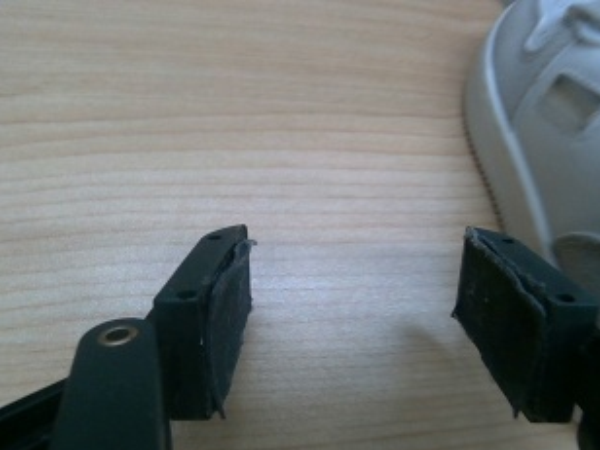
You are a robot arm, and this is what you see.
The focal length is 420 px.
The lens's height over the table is 11.1 centimetres.
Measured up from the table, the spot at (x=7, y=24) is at 0.0 centimetres.
